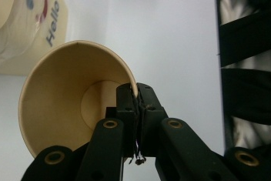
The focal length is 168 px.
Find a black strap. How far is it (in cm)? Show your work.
Pixel: (249, 95)
Edges: (251, 69), (251, 121)
Apparent span = 121 - 69 = 52 px
Physical span ≈ 7.7 cm
Distance from the camera = focal length × physical span / apparent span = 168 × 7.7 / 52 = 24.9 cm
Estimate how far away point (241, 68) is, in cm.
25.8
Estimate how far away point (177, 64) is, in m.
0.264
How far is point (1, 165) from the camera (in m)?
0.256
